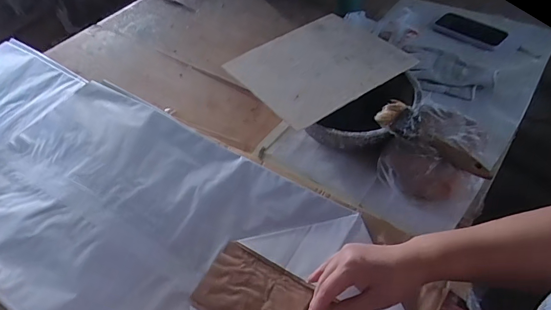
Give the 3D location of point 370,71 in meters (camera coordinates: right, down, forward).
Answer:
(0.161, -0.142, 0.645)

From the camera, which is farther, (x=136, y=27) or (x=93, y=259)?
(x=136, y=27)

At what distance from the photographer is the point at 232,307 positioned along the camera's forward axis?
1.571 feet

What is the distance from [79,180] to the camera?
599 mm

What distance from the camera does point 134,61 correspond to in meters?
0.922

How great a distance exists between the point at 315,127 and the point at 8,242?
1.553ft

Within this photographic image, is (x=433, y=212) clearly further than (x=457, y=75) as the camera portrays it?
No

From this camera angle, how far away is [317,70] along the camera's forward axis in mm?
667

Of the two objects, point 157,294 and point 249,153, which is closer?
point 157,294

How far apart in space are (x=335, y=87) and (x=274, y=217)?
234 millimetres

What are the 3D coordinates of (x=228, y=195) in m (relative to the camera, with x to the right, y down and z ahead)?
(-0.072, 0.063, 0.582)

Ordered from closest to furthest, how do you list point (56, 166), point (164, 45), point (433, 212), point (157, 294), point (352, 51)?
1. point (157, 294)
2. point (433, 212)
3. point (56, 166)
4. point (352, 51)
5. point (164, 45)

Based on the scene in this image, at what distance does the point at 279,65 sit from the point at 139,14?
0.624 meters

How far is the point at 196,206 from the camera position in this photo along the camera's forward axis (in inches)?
22.33

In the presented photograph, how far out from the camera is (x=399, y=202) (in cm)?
57.7

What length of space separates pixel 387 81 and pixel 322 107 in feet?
0.411

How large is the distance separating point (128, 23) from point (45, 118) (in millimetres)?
471

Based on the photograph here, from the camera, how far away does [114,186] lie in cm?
58.9

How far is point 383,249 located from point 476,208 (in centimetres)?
22.7

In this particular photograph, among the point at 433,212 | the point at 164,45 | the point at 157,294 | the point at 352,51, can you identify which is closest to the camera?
the point at 157,294

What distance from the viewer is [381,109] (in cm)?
58.5

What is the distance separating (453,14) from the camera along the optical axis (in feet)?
2.908

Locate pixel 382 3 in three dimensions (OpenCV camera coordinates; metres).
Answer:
(0.248, -0.351, 0.881)
